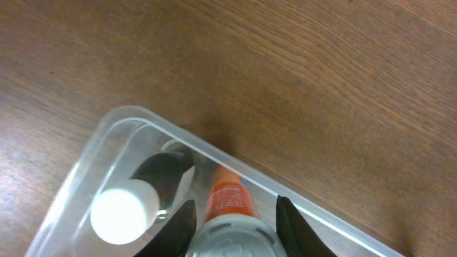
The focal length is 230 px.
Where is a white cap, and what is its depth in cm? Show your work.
Pixel: (124, 209)
Edge pixels: (111, 187), (139, 235)
Span in pixels = sqrt((139 - 111)**2 + (235 - 187)**2) = 56 px
True span ~ 2.8 cm
Depth = focal length * true span / span in pixels = 230 * 2.8 / 56 = 11.5 cm
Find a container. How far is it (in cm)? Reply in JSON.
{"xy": [143, 135], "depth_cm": 23.2}
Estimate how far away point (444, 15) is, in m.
0.229
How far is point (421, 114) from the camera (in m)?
0.229
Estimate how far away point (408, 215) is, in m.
0.231
